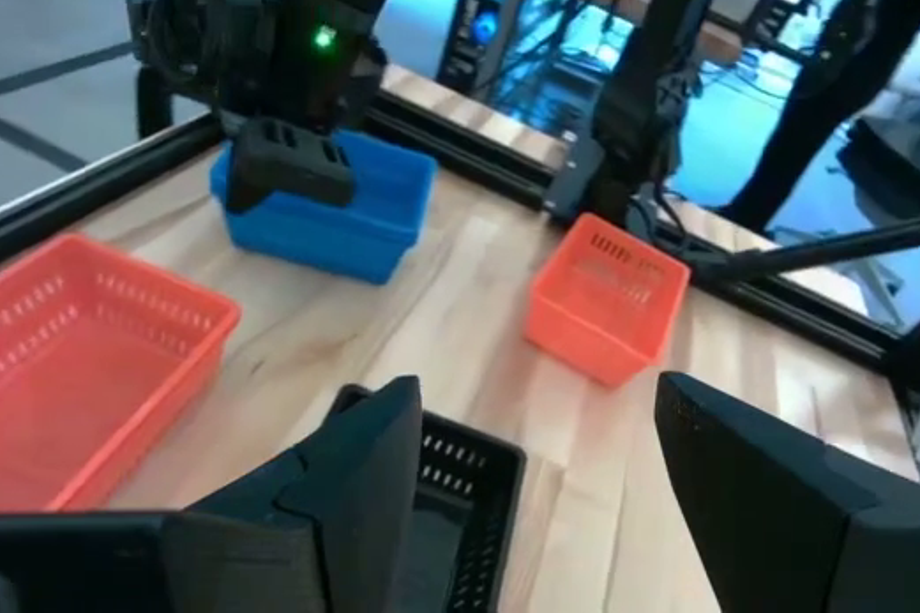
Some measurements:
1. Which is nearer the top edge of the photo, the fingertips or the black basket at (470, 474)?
The fingertips are closer to the top edge than the black basket at (470, 474).
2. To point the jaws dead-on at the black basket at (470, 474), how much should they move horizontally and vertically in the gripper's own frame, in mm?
The alignment correction needed for the black basket at (470, 474) in the end effector's frame is 20 mm to the left and 158 mm down.
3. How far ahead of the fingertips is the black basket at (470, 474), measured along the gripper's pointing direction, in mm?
The fingertips would draw even with the black basket at (470, 474) after a forward move of 188 mm.
